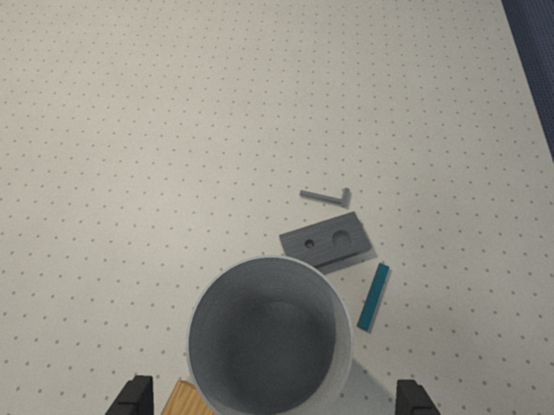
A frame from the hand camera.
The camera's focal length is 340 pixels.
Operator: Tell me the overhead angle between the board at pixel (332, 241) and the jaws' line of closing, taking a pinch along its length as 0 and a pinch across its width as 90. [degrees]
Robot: Approximately 19 deg
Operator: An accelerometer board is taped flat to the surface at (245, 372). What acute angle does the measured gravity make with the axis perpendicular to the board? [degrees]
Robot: Approximately 0 deg
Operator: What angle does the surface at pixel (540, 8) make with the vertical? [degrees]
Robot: Approximately 0 deg
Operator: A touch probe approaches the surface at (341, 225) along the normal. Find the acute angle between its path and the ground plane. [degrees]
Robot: Approximately 90 deg
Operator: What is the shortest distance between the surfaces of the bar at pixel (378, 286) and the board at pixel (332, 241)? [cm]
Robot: Approximately 1.4 cm
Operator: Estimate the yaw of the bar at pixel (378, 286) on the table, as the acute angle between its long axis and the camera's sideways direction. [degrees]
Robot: Approximately 64 deg
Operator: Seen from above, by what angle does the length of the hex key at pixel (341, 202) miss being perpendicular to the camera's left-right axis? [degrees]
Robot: Approximately 71 deg
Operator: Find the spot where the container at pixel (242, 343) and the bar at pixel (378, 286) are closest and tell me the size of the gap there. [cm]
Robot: Approximately 3.1 cm
